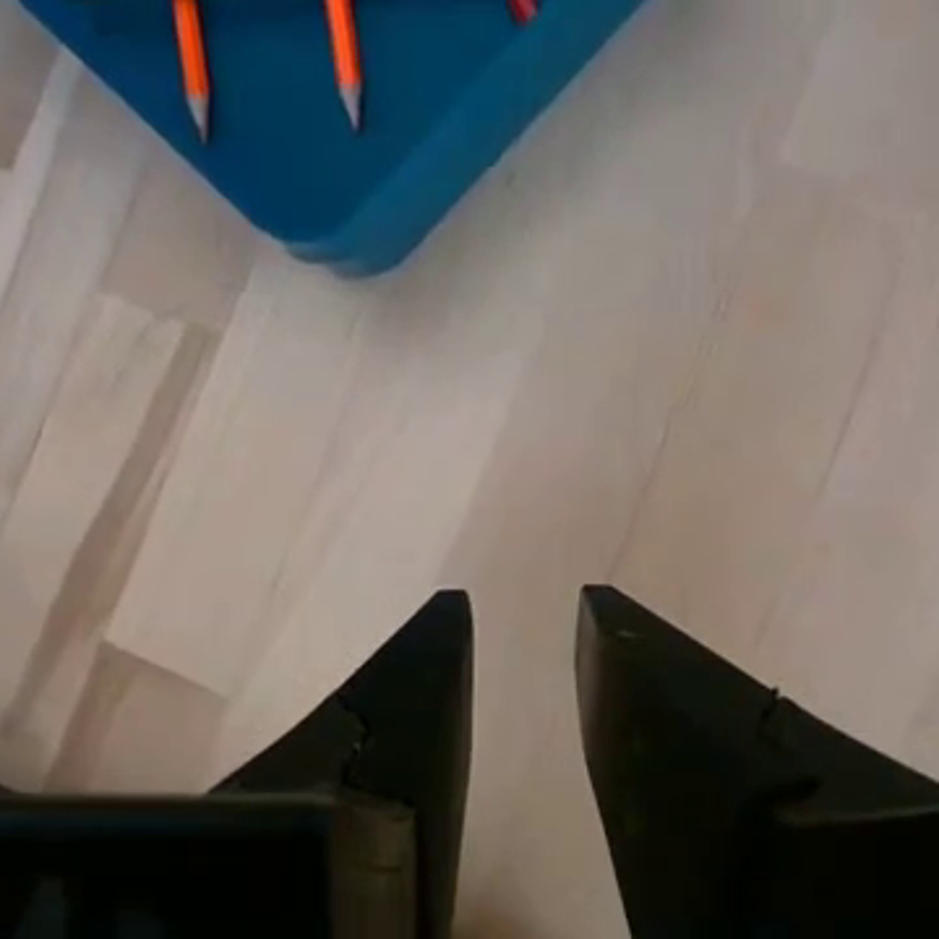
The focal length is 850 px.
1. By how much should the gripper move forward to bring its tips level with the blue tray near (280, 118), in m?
0.200 m.
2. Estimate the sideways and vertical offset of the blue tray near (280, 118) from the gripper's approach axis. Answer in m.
Left: 0.058 m, then up: 0.071 m.
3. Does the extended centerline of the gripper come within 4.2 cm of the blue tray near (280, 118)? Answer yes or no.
No.
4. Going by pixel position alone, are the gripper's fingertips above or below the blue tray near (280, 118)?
Below.
